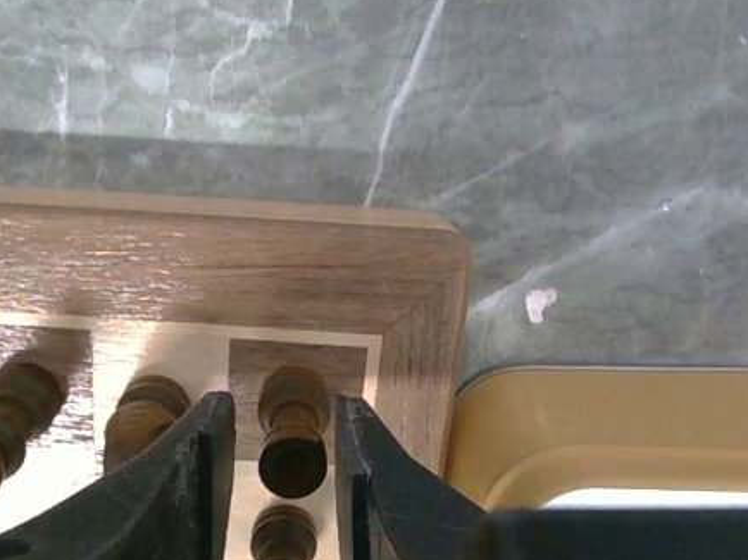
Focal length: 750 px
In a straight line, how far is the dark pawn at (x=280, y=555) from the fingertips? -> roughly 3.9 cm
